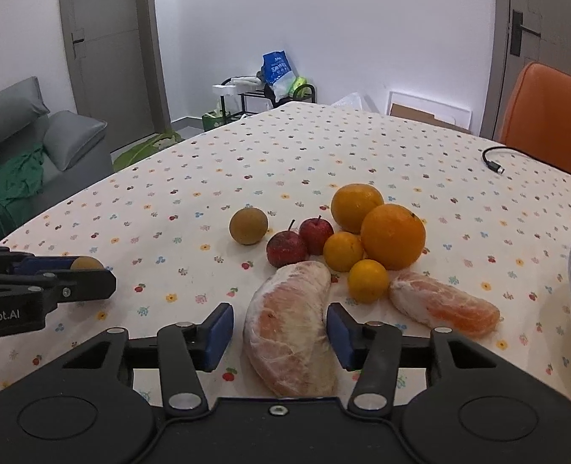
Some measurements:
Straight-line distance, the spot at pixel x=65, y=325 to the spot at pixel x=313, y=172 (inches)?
approx. 10.1 in
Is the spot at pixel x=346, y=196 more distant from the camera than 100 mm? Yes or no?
yes
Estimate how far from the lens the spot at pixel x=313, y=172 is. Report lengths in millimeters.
approx. 312 mm
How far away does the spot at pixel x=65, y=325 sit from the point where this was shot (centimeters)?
approx. 16.2 cm
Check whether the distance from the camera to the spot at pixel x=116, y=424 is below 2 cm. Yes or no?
no
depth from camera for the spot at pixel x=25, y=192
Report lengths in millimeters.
approx. 1066 mm
